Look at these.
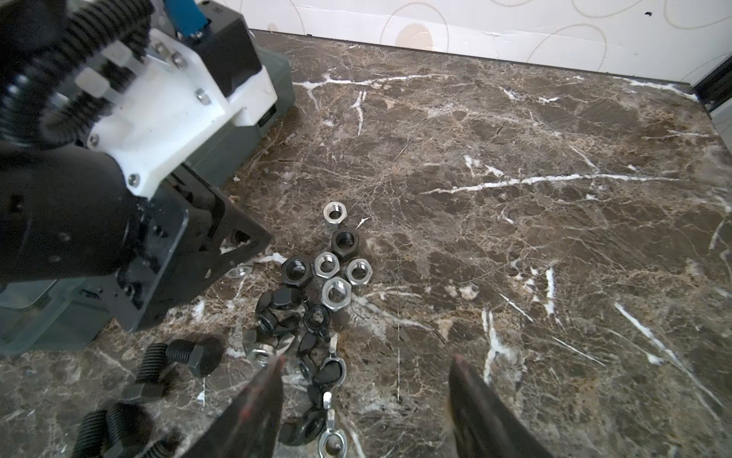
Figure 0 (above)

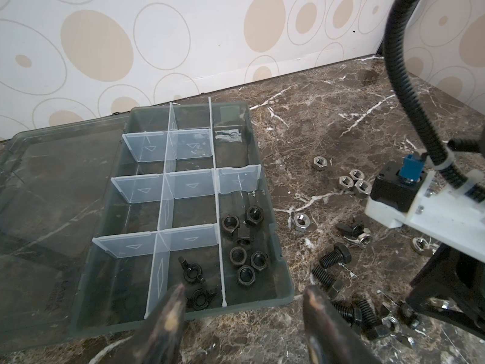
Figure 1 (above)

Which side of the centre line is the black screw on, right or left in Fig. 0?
left

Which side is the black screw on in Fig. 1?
right

